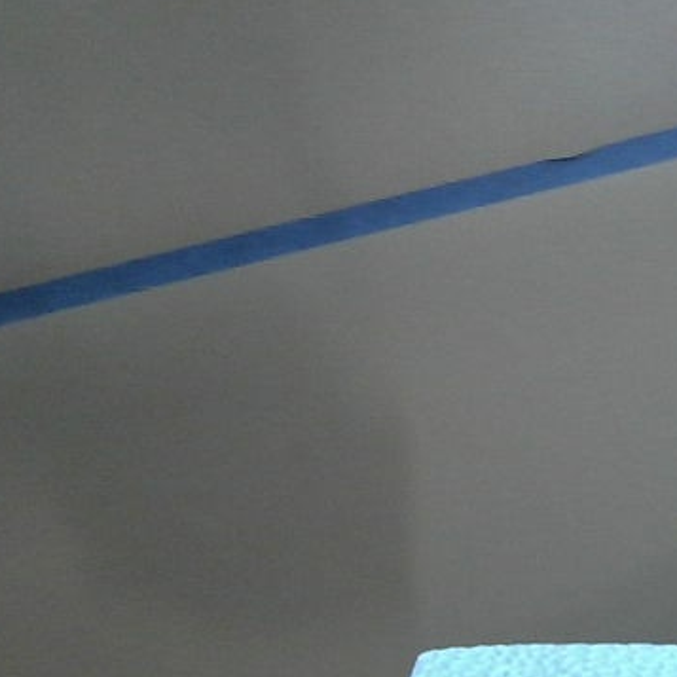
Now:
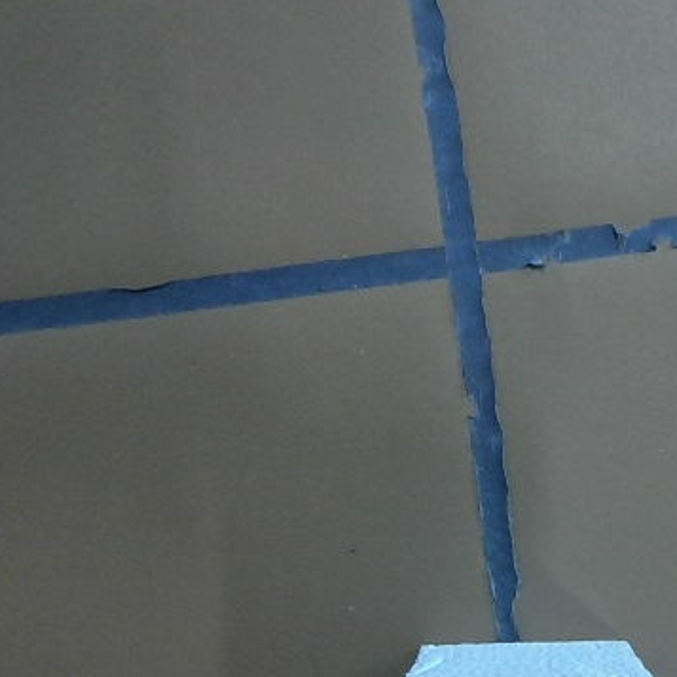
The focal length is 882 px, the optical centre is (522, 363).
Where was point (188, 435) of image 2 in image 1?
[637, 284]
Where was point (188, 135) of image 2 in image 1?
[596, 1]
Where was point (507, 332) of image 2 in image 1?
out of view
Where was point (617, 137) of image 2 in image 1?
out of view
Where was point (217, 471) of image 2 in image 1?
[667, 314]
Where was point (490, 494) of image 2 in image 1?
out of view
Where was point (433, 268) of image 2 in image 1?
out of view
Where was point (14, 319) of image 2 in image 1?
[462, 195]
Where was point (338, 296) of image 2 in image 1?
out of view
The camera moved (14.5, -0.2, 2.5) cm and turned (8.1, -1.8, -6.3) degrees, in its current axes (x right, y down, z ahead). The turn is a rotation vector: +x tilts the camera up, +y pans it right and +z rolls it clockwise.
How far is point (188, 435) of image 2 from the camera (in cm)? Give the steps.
Match in image 1: (637, 284)
Lens distortion: small
Without the rotation = (637, 284) rotated by (-8.1, 1.8, 6.3) degrees = (666, 423)
Parallax in x = 666 - 188 = 478 px
Pixels from centre = 666 - 522 = 144 px
Depth = (focal length * move right - pixels from centre * move ahead) / parallax = (882 * 14.5 - 144 * 2.5) / 478 = (12789 - 360) / 478 = 12429 / 478 = 26.0 cm
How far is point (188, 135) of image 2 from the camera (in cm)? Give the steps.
Match in image 1: (596, 1)
Lens distortion: small
Without the rotation = (596, 1) rotated by (-8.1, 1.8, 6.3) degrees = (651, 149)
Parallax in x = 651 - 188 = 463 px
Pixels from centre = 651 - 522 = 129 px
Depth = (focal length * move right - pixels from centre * move ahead) / parallax = (882 * 14.5 - 129 * 2.5) / 463 = (12789 - 322.5) / 463 = 12466.5 / 463 = 26.9 cm
